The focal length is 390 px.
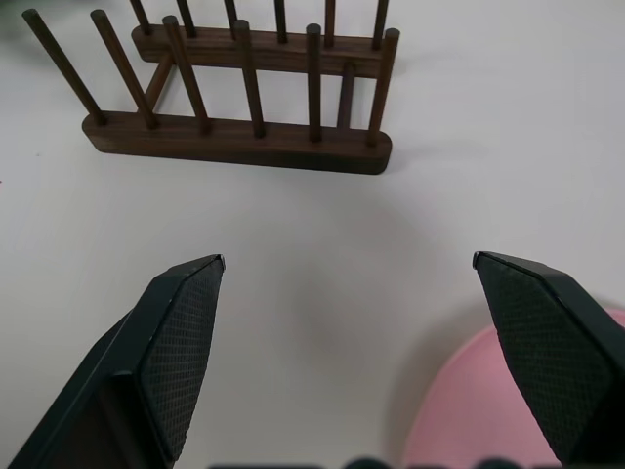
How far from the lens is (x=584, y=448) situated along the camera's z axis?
65 mm

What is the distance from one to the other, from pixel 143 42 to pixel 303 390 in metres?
0.278

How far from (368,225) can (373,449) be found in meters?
0.123

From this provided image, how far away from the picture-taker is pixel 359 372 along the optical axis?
0.201m

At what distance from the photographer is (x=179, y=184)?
0.833 feet

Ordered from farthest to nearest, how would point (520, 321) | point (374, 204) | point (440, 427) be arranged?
point (374, 204), point (440, 427), point (520, 321)

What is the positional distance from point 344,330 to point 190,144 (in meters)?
0.153

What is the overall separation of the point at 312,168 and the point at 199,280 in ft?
0.594

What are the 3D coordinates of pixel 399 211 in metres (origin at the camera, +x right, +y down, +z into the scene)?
(0.058, -0.015, 0.243)

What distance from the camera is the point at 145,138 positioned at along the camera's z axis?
0.251 metres

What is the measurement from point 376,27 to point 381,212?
143 mm

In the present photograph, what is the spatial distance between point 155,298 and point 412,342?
165mm

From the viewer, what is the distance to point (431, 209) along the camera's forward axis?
9.57 inches

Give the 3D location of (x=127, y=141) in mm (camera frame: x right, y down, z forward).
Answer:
(-119, -62, 252)

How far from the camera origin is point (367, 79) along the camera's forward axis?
0.293 m

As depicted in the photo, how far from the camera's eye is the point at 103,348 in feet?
0.213

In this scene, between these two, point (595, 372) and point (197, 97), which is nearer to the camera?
point (595, 372)

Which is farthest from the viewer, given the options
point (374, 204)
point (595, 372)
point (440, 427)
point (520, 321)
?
point (374, 204)

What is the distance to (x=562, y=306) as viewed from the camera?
0.070 meters

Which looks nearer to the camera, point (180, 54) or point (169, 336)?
point (169, 336)

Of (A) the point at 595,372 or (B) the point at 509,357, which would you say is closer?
(A) the point at 595,372

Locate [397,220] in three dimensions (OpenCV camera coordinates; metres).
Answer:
(0.056, -0.009, 0.240)

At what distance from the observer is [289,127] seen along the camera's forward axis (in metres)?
0.255
